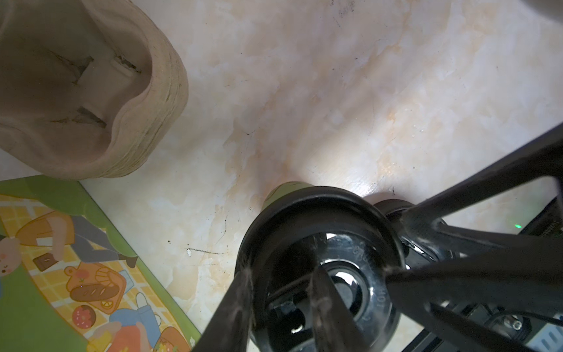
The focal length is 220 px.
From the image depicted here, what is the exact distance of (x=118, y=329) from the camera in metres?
0.166

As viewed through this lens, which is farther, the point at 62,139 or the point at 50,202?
the point at 50,202

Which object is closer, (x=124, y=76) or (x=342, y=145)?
(x=124, y=76)

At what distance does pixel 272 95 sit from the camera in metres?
0.207

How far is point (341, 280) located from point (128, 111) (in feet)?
0.468

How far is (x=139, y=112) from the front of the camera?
12.7cm

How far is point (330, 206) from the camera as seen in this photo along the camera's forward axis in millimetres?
109

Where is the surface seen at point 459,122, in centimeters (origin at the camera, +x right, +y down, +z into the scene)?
(18.5, -5.2, 22.6)

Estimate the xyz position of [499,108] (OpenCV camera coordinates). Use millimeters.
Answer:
(229, -67, 227)

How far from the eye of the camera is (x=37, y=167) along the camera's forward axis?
125mm

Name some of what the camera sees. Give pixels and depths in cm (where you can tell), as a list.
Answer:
- brown pulp carriers (63, 73): 15.0 cm
- green cup (285, 189)

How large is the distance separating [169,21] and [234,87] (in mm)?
79

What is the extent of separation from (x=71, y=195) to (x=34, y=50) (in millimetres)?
108

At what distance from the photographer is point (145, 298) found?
0.198 metres

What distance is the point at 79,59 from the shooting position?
153mm

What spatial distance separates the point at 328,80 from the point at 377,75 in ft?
0.166

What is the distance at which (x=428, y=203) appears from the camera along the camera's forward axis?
119 mm
